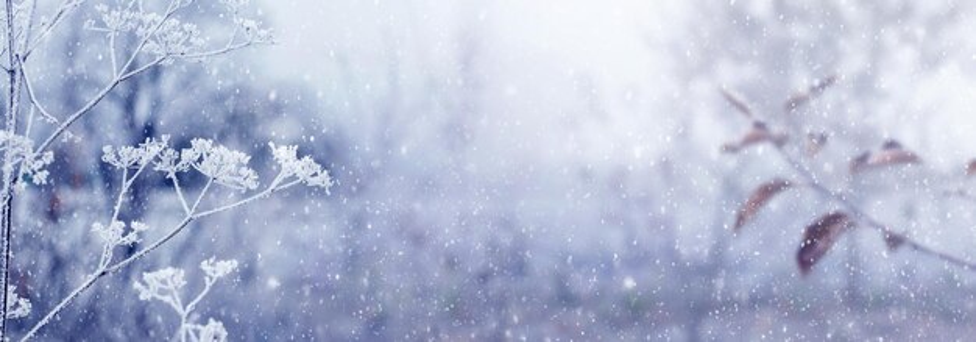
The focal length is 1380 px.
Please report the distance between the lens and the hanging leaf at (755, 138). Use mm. 796
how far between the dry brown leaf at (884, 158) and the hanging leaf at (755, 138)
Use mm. 84
